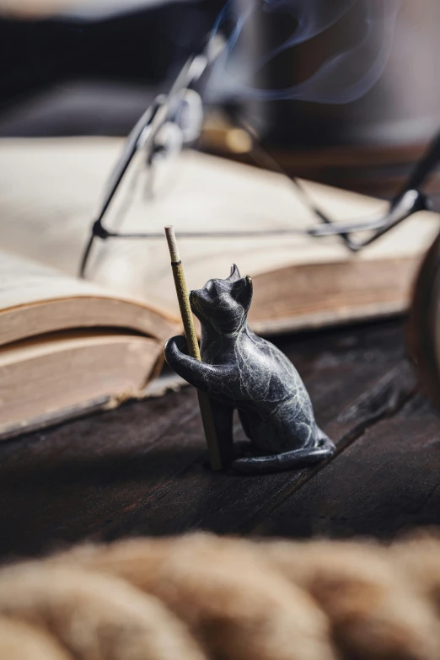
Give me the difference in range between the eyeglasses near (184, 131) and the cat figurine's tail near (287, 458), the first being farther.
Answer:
by 153 mm
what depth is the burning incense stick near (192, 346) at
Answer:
Roughly 247 mm from the viewpoint.
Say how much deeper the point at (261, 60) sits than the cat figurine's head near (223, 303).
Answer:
It's 279 mm deeper.
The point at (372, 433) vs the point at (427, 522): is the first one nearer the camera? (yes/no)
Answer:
No
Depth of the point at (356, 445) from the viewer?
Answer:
Estimated at 265 mm.
